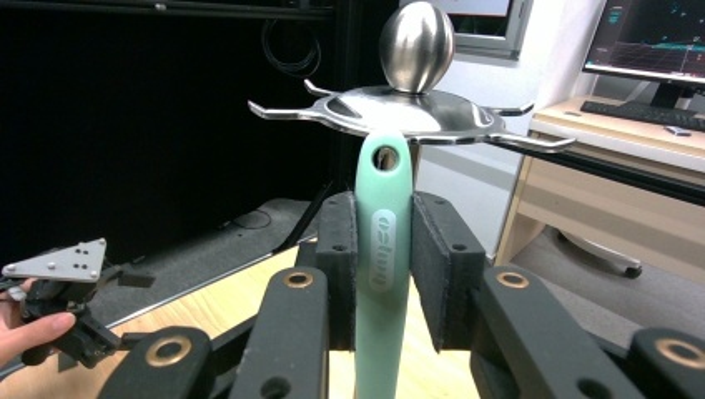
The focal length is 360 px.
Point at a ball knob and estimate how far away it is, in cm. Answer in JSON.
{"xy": [418, 44], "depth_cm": 14.2}
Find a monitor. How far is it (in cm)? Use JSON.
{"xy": [657, 39], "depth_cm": 132.2}
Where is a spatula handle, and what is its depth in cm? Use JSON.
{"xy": [383, 250], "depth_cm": 10.4}
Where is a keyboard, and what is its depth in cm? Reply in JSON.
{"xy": [639, 113], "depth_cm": 130.9}
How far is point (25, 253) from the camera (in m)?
1.238
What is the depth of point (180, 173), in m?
1.527
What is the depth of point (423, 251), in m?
0.091
